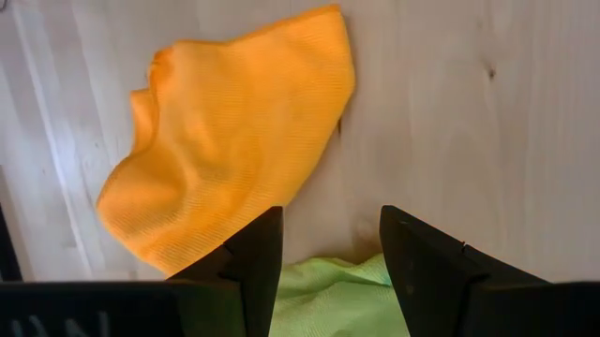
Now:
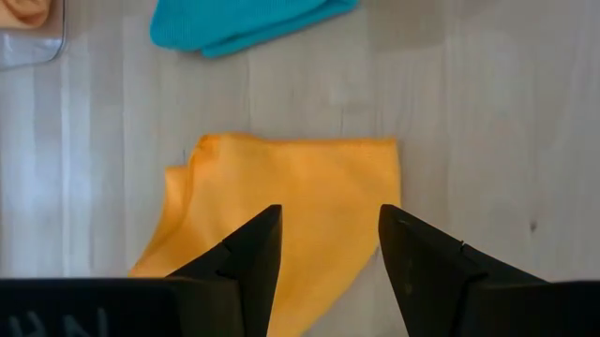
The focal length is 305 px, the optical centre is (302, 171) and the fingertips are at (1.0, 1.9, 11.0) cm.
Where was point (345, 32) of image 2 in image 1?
out of view
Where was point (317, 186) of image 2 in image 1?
[271, 76]
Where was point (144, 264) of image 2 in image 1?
[118, 178]
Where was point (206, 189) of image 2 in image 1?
[170, 105]
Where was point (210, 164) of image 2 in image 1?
[169, 78]
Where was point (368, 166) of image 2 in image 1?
[316, 40]
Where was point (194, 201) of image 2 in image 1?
[161, 121]
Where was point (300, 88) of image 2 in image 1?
out of view
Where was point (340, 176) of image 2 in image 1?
[292, 59]
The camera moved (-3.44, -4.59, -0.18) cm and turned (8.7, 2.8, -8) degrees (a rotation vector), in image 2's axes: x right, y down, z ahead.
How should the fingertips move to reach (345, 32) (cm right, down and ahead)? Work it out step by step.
Same point in image 1: out of view, so can't triangulate
Depth: about 21.3 cm
Right of the camera = (x - centre x) * depth / focal length = (345 - 302) * 21.3 / 305 = 3.0 cm
Down from the camera = (y - centre y) * depth / focal length = (32 - 171) * 21.3 / 305 = -9.7 cm
From the fingertips = (right, down, depth) - fingertips = (3.0, -9.7, 21.3) - (1.0, 1.9, 11.0) = (2.0, -11.6, 10.3) cm
Would closing now pinch that exact spot? no
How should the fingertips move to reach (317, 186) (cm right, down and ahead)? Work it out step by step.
Same point in image 1: (271, 76)
Lens distortion: small
Without the rotation = (271, 76) rotated by (-8.7, -2.8, 8) degrees = (267, 120)
Disparity in y = 120 - 186 = -66 px
Pixels from centre = 120 - 171 = -51 px
Depth = (focal length * move down - pixels from centre * move ahead) / disparity = (305 * (-4.59) - (-51) * (-0.18)) / (-66) = (-1399.95 - 9.18) / (-66) = -1409.13 / (-66) = 21.4 cm
Right of the camera = (x - centre x) * depth / focal length = (317 - 302) * 21.4 / 305 = 1.1 cm
Down from the camera = (y - centre y) * depth / focal length = (186 - 171) * 21.4 / 305 = 1.1 cm
From the fingertips = (right, down, depth) - fingertips = (1.1, 1.1, 21.4) - (1.0, 1.9, 11.0) = (0.1, -0.8, 10.4) cm
Would closing now pinch that exact spot? no
